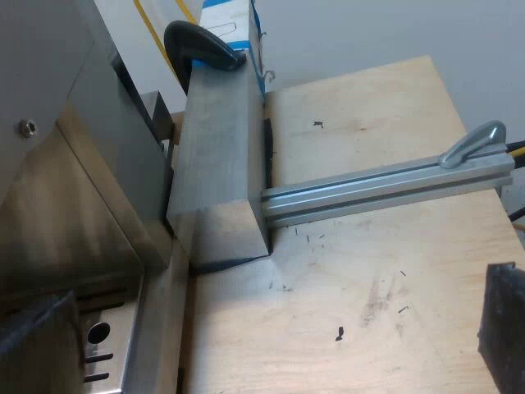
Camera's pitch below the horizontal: 41 deg
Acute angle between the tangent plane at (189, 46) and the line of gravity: 3 deg
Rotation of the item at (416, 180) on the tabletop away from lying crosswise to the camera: 1 deg
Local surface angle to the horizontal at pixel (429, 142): 0 deg
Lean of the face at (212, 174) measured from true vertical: 89 deg
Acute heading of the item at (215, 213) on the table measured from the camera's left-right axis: 90 deg
